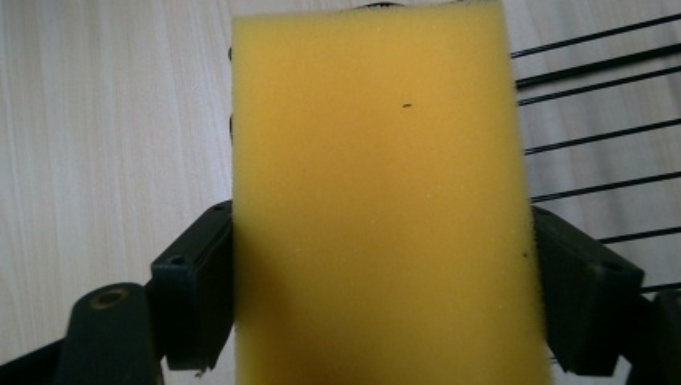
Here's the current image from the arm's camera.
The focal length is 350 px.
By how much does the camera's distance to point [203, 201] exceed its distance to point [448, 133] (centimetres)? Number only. 10.3
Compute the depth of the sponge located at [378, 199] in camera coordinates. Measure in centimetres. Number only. 7.5
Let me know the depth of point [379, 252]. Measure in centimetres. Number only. 7.4
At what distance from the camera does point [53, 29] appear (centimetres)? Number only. 20.7
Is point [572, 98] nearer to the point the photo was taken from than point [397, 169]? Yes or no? No
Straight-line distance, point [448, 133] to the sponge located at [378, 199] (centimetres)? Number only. 2.1
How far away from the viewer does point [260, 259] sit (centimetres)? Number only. 7.6
